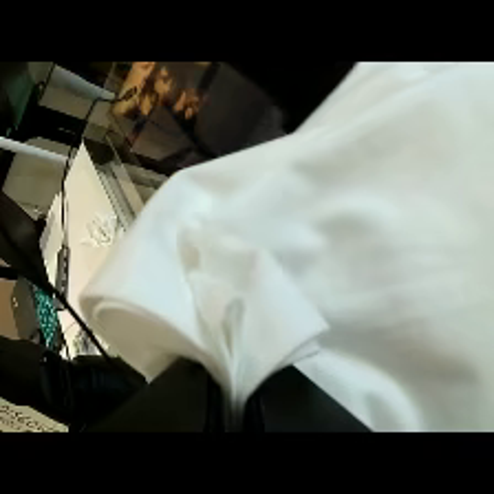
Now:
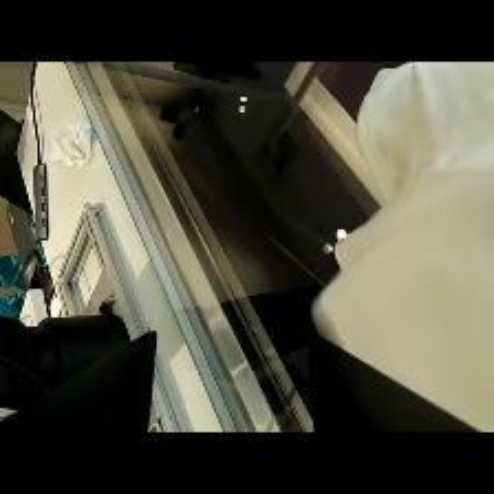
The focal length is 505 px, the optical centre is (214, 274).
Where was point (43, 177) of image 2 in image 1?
[65, 258]
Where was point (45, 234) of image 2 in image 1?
[62, 305]
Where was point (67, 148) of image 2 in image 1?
[95, 234]
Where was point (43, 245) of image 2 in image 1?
[58, 315]
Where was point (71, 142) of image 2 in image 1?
[99, 228]
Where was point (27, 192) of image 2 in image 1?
[46, 272]
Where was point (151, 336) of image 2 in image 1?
on the gripper
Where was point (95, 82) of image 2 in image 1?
[124, 185]
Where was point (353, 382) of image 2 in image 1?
on the gripper
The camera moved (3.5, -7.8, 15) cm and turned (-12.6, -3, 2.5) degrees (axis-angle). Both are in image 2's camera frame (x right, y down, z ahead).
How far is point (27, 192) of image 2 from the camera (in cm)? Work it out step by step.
Match in image 1: (46, 272)
Lens distortion: small
With the camera's turn undone = (46, 272) rotated by (12.6, 3, -2.5) degrees = (69, 167)
Parallax in x = 69 − 27 = 42 px
Pixels from centre = 69 − 214 = -145 px
Depth = (focal length × move right − pixels from centre × move ahead) / parallax = (505 × 3.5 − (-145) × 15) / 42 = (1767.5 − (-2175)) / 42 = 3942.5 / 42 = 93.9 cm
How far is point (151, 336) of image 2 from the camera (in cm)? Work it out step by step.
Match in image 1: it moves with the camera, so can't triangulate
Estimated depth ≈ 15.7 cm
